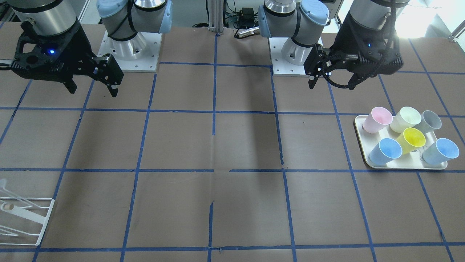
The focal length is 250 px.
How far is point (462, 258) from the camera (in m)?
0.749
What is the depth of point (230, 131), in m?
0.931
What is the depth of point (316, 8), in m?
0.934
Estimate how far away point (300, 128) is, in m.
0.950
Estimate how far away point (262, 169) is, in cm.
86.4
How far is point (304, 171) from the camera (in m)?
0.866
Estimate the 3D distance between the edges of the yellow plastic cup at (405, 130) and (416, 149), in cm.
7.2
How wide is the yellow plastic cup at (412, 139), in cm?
9.3
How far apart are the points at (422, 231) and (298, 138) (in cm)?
47.6
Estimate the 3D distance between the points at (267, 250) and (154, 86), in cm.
72.8
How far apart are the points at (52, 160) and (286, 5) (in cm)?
95.1
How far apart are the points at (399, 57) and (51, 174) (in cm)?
98.3
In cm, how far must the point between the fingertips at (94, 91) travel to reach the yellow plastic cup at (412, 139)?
100.4
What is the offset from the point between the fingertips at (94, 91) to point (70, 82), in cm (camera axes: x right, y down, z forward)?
-4.2, -1.8, -1.9
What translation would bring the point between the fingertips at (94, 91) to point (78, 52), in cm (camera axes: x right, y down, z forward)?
3.7, -4.8, -12.0
